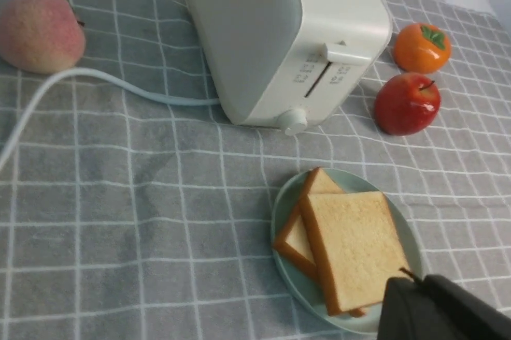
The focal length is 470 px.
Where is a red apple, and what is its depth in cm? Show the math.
Pixel: (407, 106)
Edge pixels: (407, 72), (407, 134)
Size in pixels = 134 − 72 = 62 px
Physical size ≈ 7.7 cm
Distance = focal length × physical size ÷ size in pixels = 470 × 7.7 ÷ 62 = 58.4 cm
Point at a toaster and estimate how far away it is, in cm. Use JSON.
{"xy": [291, 49], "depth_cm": 40.6}
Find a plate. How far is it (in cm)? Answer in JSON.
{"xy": [303, 287], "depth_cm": 43.8}
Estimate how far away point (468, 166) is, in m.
0.716
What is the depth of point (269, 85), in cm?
44.4
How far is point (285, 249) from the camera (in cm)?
42.7
